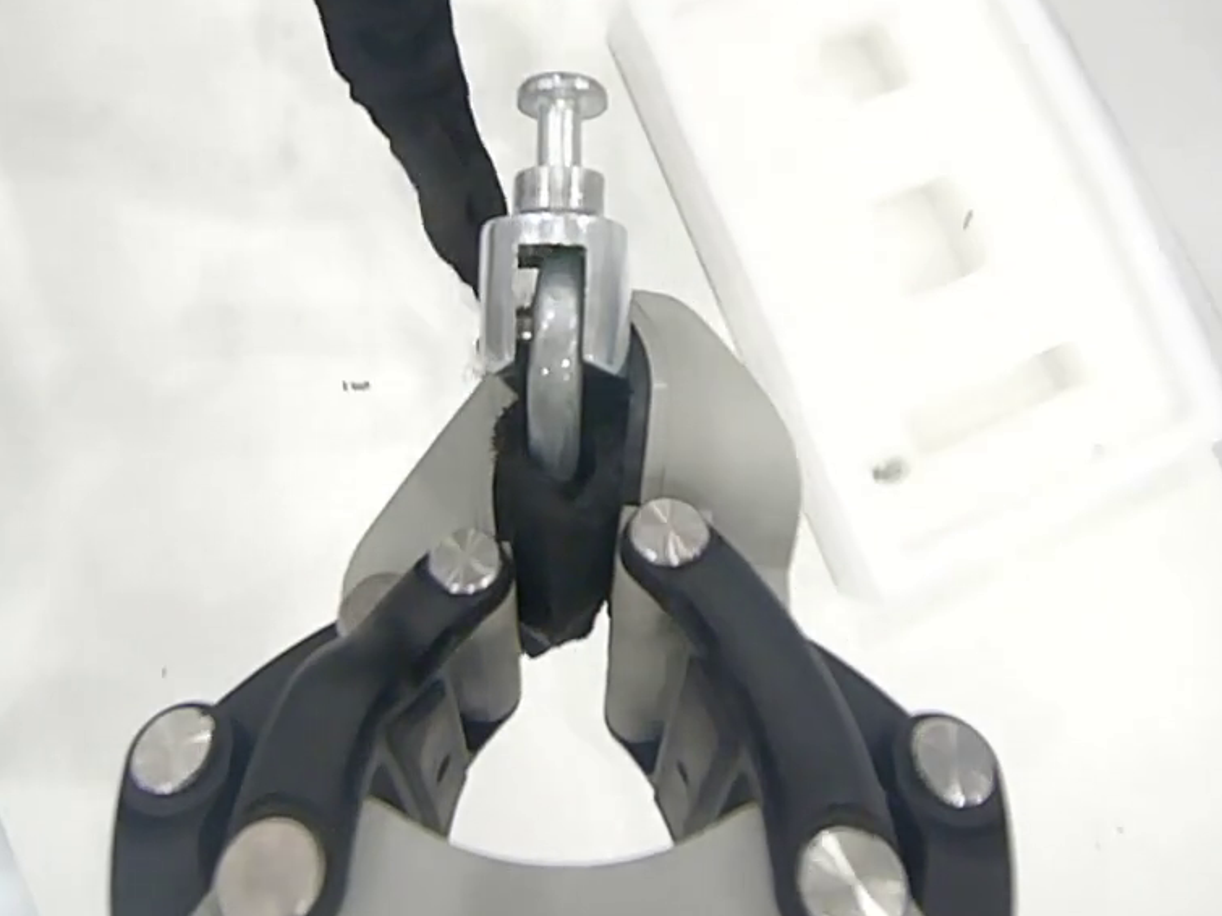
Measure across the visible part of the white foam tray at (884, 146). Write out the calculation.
Actual size: about 21.5 cm
Edges: (724, 312), (1117, 148)
Size in the image = sqrt((1117 - 724)^2 + (312 - 148)^2) = 426 px
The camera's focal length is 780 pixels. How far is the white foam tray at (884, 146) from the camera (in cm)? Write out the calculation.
Depth = focal length * actual size / size in the image = 780 * 21.5 / 426 = 39.4 cm
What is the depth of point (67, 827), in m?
0.321
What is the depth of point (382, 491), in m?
0.360
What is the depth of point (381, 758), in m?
0.070
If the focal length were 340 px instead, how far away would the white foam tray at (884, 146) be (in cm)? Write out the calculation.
Depth = focal length * actual size / size in the image = 340 * 21.5 / 426 = 17.2 cm
